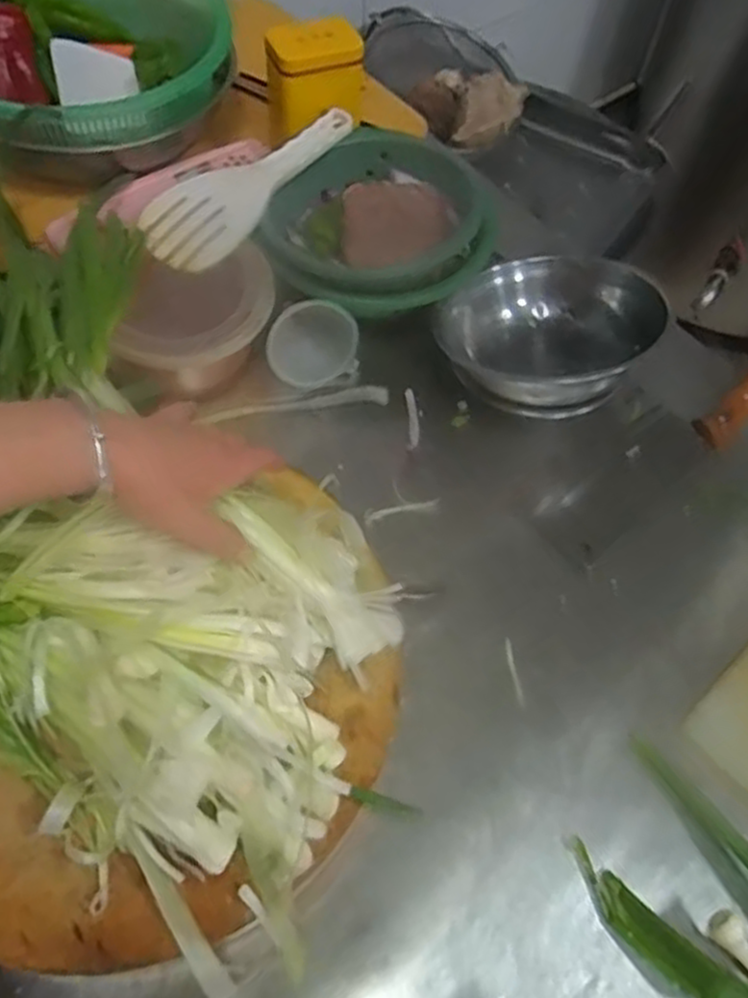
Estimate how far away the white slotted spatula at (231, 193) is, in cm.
72.9
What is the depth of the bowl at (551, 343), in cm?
69.8
